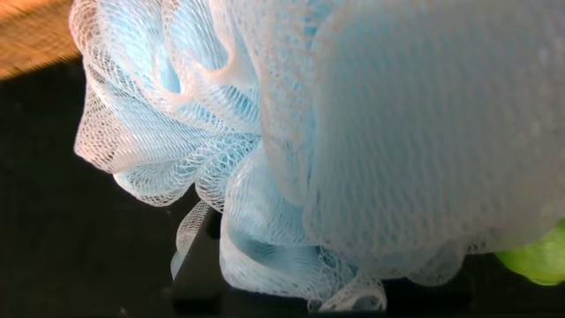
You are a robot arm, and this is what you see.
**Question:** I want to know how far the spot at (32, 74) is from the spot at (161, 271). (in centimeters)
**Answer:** About 16.2 centimeters.

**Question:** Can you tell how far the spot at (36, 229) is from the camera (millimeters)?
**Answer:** About 208 millimeters.

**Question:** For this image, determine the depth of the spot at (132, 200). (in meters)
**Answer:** About 0.203 meters.

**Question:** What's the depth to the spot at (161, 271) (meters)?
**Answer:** About 0.212 meters.

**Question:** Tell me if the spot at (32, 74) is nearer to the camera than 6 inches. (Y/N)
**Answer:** N.

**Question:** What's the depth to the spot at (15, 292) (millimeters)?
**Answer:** About 218 millimeters.

